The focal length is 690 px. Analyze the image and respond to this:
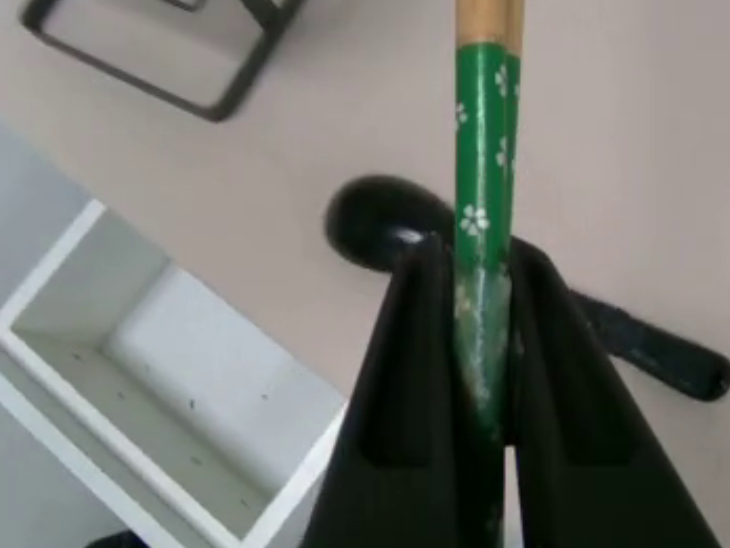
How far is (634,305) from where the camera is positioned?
0.247m

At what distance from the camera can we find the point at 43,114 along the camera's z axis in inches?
12.82

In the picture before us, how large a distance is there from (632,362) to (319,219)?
13.2 centimetres

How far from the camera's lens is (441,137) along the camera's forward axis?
279 millimetres

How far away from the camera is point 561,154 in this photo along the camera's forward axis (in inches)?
10.57

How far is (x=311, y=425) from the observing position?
65.4cm

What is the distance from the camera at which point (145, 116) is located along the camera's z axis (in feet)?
1.025

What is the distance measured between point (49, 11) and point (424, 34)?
7.15 inches

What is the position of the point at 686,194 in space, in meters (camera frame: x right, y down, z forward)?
(0.124, -0.030, 0.254)

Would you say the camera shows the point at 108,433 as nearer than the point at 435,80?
No

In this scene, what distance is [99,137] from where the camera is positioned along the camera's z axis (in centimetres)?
31.5

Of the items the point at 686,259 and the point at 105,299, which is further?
the point at 105,299

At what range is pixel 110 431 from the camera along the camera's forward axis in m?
0.586

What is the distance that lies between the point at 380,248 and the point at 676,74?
0.140 meters

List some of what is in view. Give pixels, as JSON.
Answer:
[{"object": "chopstick", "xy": [489, 26]}]

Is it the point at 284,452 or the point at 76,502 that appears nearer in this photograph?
the point at 284,452

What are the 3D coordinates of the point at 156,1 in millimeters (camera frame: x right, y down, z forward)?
(-95, -126, 327)

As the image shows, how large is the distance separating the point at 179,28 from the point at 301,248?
0.123 m
